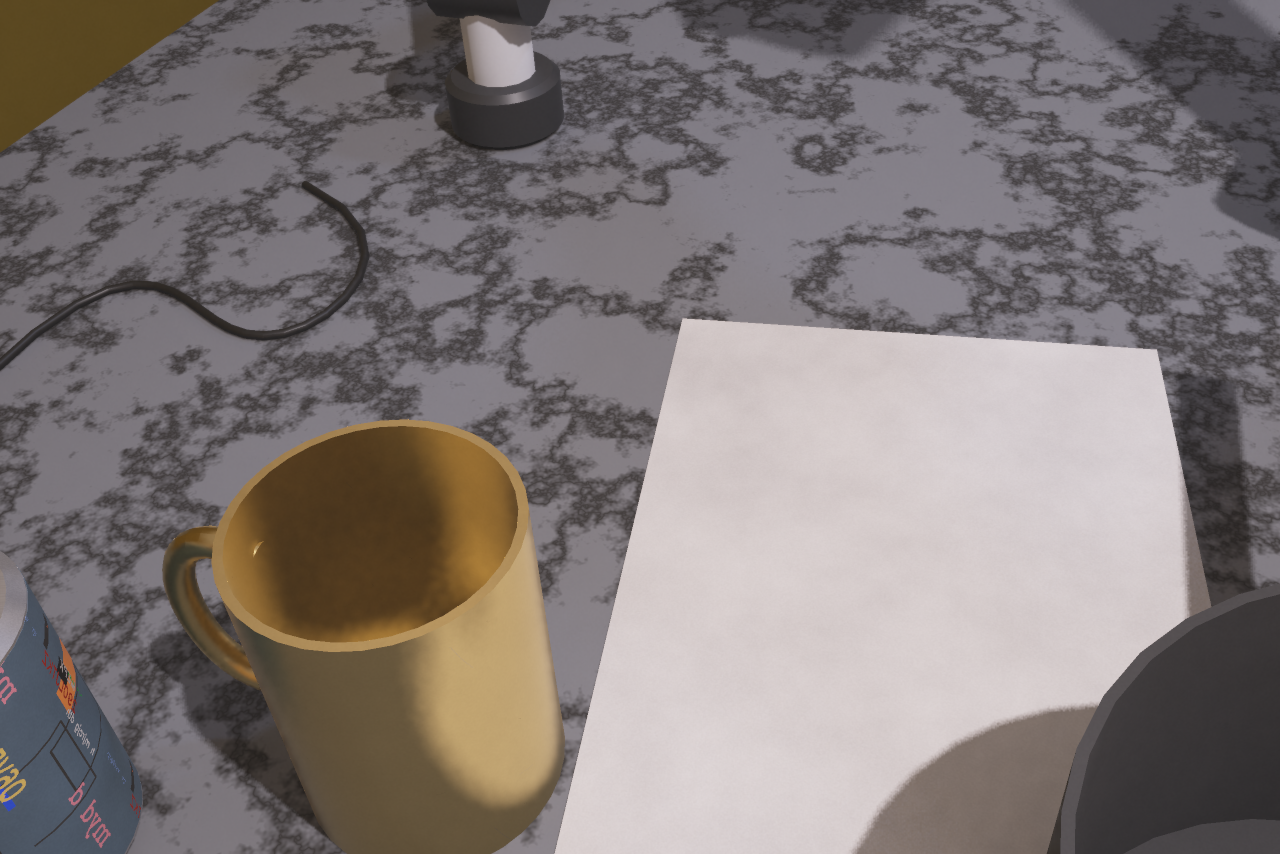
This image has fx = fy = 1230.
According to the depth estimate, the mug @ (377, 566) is 16.5 inches from the camera.
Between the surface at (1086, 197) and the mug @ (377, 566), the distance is 17.5 inches.
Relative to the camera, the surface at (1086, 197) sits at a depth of 26.1 inches.
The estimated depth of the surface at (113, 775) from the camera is 15.4 inches.
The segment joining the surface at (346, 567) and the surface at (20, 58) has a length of 20.6 inches.
